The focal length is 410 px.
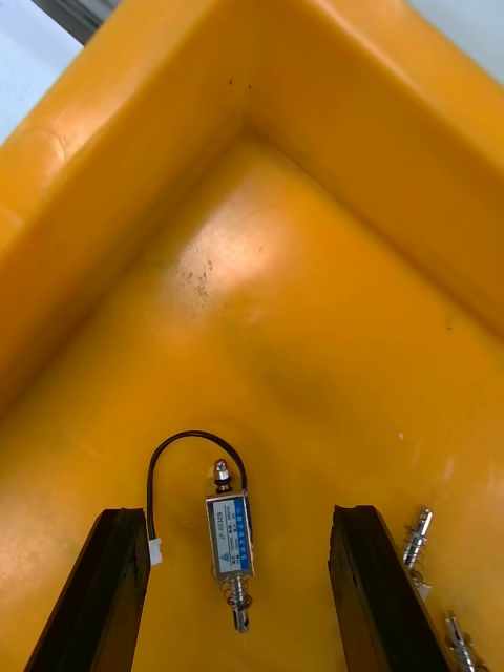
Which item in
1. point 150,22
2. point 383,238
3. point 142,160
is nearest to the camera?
point 150,22

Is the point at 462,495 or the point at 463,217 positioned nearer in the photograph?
the point at 463,217

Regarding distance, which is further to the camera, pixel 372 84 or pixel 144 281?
pixel 144 281

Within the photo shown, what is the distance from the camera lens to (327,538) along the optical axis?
0.160 m

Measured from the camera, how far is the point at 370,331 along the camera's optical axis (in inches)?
6.30

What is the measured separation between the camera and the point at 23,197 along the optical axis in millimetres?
98

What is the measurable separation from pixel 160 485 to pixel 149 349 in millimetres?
53

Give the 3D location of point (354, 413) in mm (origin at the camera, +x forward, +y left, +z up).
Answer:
(160, -44, -34)

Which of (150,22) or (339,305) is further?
(339,305)

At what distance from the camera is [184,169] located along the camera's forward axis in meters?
0.143

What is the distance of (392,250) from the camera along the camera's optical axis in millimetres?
158

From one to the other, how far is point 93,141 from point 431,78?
8.2 cm

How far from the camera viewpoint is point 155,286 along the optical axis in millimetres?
159

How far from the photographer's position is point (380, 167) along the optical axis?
12.7 cm

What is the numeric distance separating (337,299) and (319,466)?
0.065m

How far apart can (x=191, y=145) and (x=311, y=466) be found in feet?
0.409

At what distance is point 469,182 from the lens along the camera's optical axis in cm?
10.7

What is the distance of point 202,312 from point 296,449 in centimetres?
6.5

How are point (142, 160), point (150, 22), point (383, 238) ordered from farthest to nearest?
point (383, 238) > point (142, 160) > point (150, 22)

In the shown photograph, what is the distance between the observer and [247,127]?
0.513ft

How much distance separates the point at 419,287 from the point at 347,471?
0.077 meters

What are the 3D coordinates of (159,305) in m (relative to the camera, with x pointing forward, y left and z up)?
(0.159, 0.032, 0.008)

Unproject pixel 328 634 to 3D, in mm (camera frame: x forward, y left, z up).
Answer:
(160, -34, -121)
